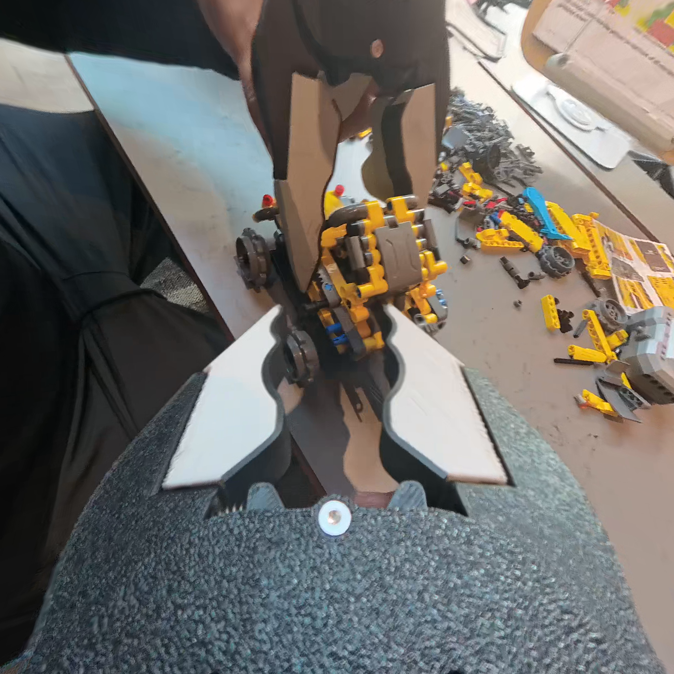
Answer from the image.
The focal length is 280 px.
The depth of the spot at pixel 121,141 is 236 mm.
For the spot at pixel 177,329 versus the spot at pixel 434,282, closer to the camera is the spot at pixel 434,282.
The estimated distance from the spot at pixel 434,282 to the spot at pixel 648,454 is 249 mm.
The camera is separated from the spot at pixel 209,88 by 287 mm.
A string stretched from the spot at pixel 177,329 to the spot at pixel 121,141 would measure 172 mm.
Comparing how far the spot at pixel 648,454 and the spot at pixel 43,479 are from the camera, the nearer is the spot at pixel 43,479.
